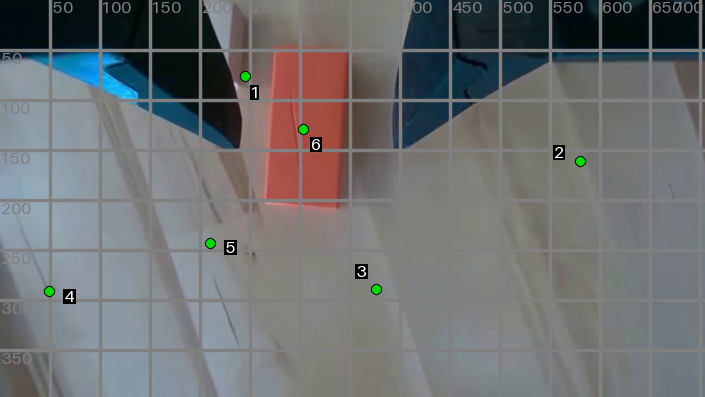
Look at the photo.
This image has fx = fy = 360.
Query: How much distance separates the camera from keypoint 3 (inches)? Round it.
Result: ~6 inches
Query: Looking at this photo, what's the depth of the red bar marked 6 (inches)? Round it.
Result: ~5 inches
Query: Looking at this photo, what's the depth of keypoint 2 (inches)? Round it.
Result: ~6 inches
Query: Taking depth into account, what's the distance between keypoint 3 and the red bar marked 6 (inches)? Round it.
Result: ~3 inches
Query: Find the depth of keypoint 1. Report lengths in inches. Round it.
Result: ~6 inches
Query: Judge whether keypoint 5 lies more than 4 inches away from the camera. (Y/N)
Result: Y
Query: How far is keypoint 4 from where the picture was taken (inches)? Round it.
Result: ~6 inches
